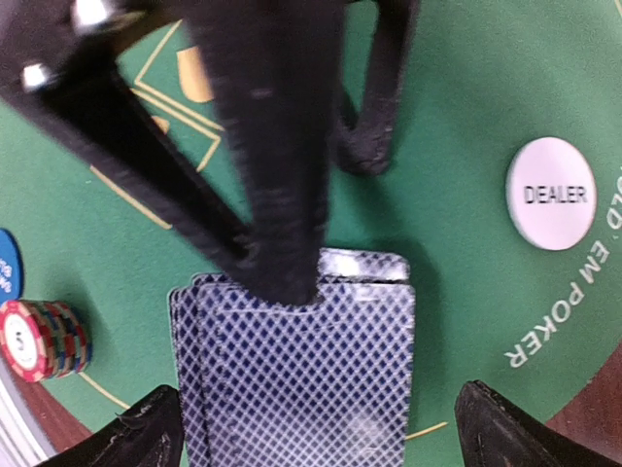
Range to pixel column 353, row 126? Depth: 11.7 centimetres.
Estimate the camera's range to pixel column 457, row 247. Close to 11.8 centimetres.
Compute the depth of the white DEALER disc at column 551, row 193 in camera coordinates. 11.1 centimetres.
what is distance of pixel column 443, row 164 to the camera Roughly 11.8 centimetres.
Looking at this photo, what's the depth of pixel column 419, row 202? The depth is 11.9 centimetres.
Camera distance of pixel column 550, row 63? It's 11.2 centimetres away.
